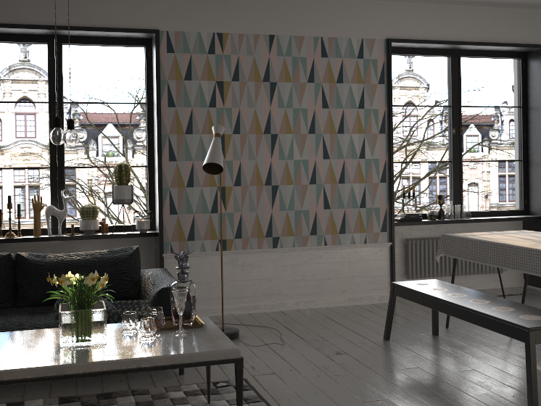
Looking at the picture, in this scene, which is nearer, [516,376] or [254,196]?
[516,376]

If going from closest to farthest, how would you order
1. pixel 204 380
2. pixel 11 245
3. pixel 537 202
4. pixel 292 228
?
pixel 204 380
pixel 11 245
pixel 292 228
pixel 537 202

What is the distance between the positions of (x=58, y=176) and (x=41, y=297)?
62.7 inches

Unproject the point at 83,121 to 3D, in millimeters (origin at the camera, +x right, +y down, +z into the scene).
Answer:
(-10391, -4535, 35089)

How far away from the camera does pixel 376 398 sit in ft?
12.5

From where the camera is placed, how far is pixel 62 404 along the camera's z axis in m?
3.65

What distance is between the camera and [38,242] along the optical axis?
18.8 feet

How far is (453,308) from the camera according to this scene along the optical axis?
13.9ft

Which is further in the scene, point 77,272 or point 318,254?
point 318,254

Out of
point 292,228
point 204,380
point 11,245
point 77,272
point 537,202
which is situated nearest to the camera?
point 204,380

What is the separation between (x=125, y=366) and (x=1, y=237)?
318cm

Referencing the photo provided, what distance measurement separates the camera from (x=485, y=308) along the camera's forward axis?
4.05m

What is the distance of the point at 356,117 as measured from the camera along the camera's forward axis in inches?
249

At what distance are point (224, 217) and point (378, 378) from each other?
2348 mm

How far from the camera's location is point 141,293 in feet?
15.2

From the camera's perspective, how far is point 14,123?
34.0 metres

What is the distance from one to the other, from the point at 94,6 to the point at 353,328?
3575 millimetres

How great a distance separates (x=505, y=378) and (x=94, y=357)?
2625mm

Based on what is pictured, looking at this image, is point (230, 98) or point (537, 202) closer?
point (230, 98)

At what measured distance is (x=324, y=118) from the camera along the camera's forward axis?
20.5 ft

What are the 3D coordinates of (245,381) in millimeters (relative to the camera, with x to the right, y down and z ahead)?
(-159, 1115, 4053)

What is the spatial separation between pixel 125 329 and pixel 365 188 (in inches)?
141

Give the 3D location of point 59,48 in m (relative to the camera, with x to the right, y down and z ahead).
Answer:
(-1.90, -1.39, 5.64)
